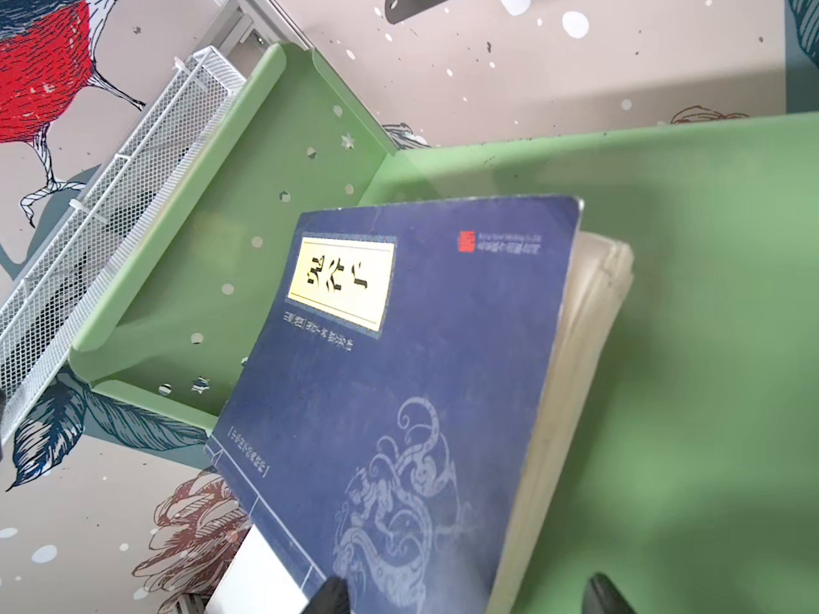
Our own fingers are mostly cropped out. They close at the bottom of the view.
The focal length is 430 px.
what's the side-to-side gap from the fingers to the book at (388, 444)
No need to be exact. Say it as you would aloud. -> two centimetres left
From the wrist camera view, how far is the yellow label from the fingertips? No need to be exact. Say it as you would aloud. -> thirteen centimetres
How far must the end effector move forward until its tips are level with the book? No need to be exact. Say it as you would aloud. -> five centimetres
